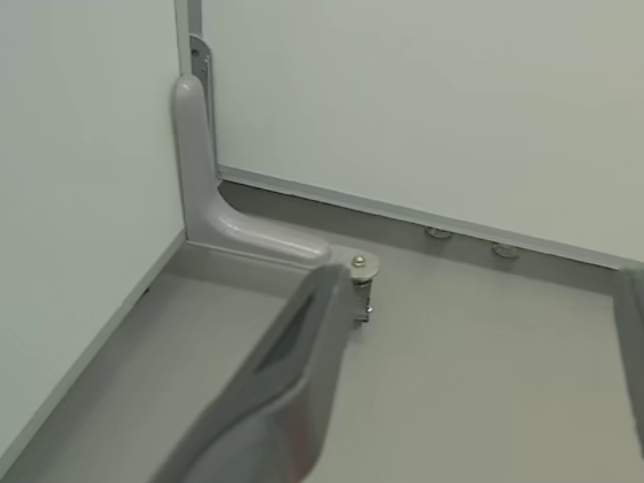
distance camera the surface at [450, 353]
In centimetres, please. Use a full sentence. The z-distance from the camera to the surface at [450, 353] is 72.8 cm.
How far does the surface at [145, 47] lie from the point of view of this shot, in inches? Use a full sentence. The depth of the surface at [145, 47] is 22.9 in.
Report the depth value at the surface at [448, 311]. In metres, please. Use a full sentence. The depth of the surface at [448, 311] is 0.779 m.
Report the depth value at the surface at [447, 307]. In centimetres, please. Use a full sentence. The surface at [447, 307] is at a depth of 78.7 cm.
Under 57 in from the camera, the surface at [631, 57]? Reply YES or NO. YES.
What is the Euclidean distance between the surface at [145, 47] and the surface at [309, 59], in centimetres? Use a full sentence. The estimated distance from the surface at [309, 59] to the surface at [145, 47] is 19.9 cm.
